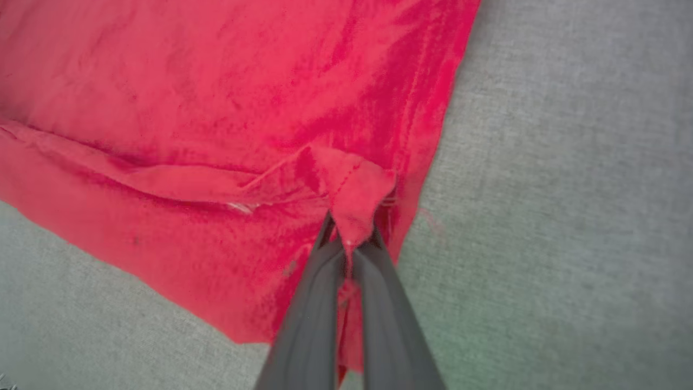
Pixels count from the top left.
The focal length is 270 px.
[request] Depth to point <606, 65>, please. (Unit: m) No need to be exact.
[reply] Close to 0.10 m.
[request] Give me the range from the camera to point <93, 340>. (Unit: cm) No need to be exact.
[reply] It's roughly 15 cm from the lens.
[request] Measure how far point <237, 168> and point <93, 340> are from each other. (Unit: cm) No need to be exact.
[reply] roughly 14 cm
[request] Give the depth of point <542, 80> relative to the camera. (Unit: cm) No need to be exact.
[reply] Somewhere near 11 cm.
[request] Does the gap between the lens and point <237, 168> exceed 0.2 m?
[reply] no
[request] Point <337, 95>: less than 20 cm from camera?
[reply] yes
